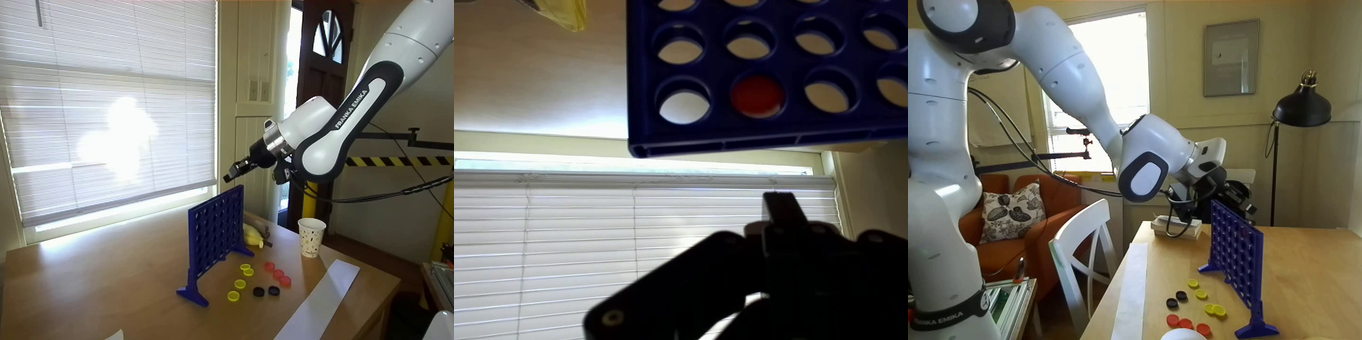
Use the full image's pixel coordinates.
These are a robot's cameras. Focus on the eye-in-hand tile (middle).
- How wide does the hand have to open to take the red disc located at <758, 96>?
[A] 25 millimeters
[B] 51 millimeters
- [A] 25 millimeters
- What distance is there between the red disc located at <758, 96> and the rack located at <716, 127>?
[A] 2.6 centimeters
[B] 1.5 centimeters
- [A] 2.6 centimeters
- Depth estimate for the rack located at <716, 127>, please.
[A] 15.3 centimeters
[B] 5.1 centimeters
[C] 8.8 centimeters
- [A] 15.3 centimeters
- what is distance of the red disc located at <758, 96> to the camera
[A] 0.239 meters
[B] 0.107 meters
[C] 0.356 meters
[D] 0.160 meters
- [D] 0.160 meters
